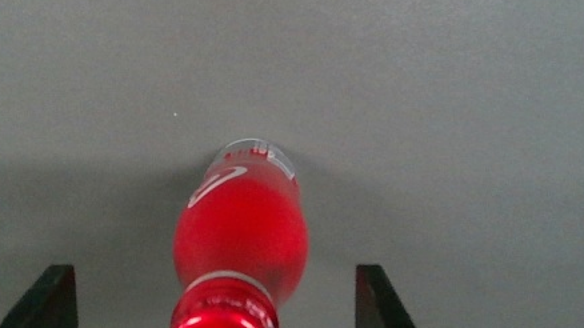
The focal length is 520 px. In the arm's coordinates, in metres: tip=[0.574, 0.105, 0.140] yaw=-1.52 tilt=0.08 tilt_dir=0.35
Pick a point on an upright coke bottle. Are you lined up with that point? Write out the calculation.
Upright coke bottle: at (239, 240)
Going straight down, the gripper lands at: (209, 277)
Gap right in the image ≈ 0.008 m
Gap up in the image ≈ 0.007 m
Image right, in the arm's axes = (cos(yaw), sin(yaw)) = (cos(-1.52), sin(-1.52)) = (0.051, -0.999)
Image up, in the arm's axes = (-sin(yaw), cos(yaw)) = (0.999, 0.051)
Move = gap right × image right + gap up × image up = 0.008 × (0.051, -0.999) + 0.007 × (0.999, 0.051) = (0.007, -0.008) m
Goal = tip + move = (0.574, 0.105) + (0.007, -0.008) = (0.581, 0.097) m
Distance to move = √(0.007² + (-0.008)²) = 0.011 m
Lined up (within 0.02 m)? 0.011 < 0.02, so yes
